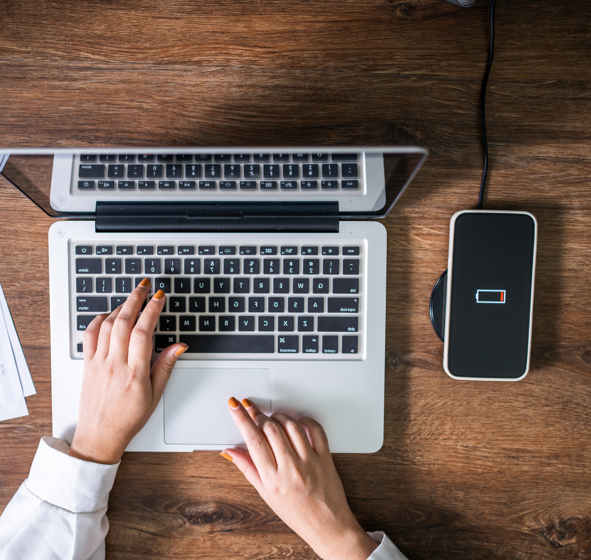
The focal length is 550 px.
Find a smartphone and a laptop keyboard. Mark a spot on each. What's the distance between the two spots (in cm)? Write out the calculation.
Smartphone: pixel (490, 295), depth ≈ 52.7 cm
Laptop keyboard: pixel (231, 294), depth ≈ 52.4 cm
Offset in the image plane ≈ 24.7 cm
Depth offset = 52.7 − 52.4 = 0.3 cm
Total distance = √(offset in the image plane² + depth offset²) = √(24.7² + 0.3²) = 24.7 cm
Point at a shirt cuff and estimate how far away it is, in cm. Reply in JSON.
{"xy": [69, 478], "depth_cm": 50.9}
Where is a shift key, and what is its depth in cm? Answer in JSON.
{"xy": [338, 324], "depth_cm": 52.5}
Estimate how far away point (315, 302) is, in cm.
52.4
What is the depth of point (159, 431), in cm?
53.1
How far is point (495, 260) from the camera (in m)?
0.53
